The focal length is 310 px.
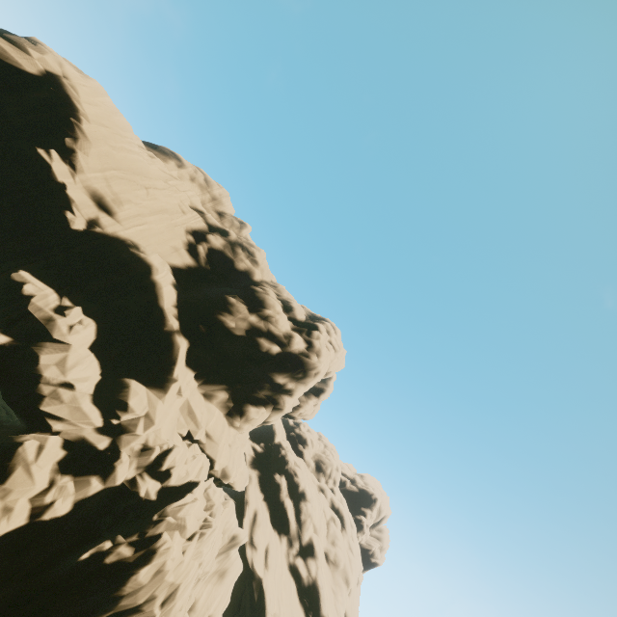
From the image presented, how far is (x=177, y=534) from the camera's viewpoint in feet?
50.1

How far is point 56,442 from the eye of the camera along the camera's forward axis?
13727mm

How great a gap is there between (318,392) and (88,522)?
84.2ft

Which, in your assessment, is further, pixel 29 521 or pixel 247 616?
pixel 247 616

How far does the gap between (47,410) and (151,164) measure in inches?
946

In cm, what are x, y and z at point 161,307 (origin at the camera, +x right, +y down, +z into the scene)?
(-1012, -10, 2123)

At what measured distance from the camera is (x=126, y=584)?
1320 centimetres

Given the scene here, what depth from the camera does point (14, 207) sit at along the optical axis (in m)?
18.5

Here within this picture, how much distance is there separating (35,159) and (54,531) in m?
20.4

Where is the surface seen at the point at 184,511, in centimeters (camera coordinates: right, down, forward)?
(-632, 1036, 1575)

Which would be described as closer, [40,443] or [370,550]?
[40,443]

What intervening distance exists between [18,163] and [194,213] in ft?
47.5

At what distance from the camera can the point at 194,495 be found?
55.0 feet

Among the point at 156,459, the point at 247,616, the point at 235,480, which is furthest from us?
the point at 247,616

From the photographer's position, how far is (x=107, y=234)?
21.4 meters

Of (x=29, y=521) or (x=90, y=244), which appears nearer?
(x=29, y=521)

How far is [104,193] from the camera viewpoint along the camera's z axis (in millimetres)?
21750

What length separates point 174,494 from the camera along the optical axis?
16.7 m

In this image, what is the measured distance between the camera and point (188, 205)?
1272 inches

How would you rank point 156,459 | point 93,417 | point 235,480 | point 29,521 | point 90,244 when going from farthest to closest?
point 235,480
point 90,244
point 156,459
point 93,417
point 29,521

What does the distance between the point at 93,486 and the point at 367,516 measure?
2495 inches

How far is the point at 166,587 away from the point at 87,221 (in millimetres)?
21805

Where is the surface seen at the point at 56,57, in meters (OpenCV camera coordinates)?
(-17.42, -17.35, 21.31)
